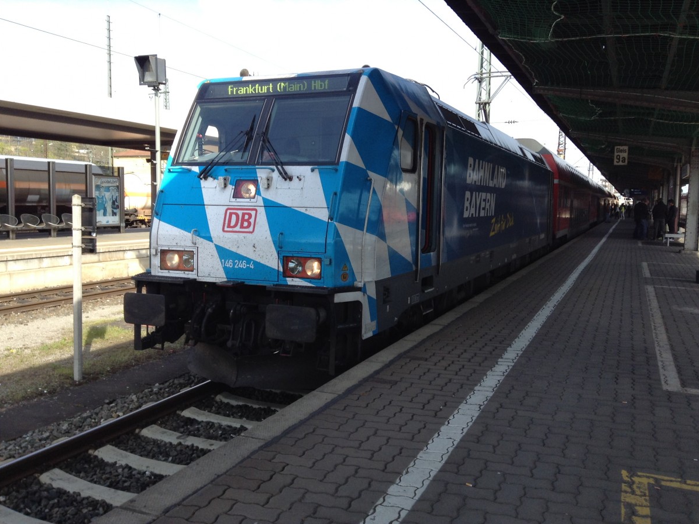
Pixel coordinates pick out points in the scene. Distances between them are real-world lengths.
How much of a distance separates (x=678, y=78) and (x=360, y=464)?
43.1 ft

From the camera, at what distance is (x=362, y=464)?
4.05 m

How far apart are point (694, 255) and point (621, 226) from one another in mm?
25834

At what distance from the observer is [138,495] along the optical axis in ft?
11.7

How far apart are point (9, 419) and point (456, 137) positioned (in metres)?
6.08

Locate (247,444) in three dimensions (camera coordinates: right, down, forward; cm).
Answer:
(-67, 120, 426)

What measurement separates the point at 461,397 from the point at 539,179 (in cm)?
1314

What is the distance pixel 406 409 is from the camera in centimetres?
509

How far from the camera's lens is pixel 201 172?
21.0 feet

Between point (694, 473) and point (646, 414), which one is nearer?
point (694, 473)

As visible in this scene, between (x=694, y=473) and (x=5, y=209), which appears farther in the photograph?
(x=5, y=209)

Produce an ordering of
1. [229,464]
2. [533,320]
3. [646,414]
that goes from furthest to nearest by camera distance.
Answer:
[533,320] → [646,414] → [229,464]

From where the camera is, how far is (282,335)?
17.9 feet

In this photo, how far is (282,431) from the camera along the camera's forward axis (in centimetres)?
447

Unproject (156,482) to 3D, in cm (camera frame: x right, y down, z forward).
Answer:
(-140, 159, 466)

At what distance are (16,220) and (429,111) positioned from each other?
1771 cm

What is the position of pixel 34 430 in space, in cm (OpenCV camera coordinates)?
(-272, 146, 557)

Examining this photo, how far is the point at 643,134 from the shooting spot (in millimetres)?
23229

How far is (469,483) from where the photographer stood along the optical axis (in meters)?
3.78

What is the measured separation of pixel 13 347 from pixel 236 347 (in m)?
4.18

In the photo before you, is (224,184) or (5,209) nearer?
(224,184)

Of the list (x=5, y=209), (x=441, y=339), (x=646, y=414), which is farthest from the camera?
(x=5, y=209)

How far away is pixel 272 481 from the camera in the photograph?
12.4ft
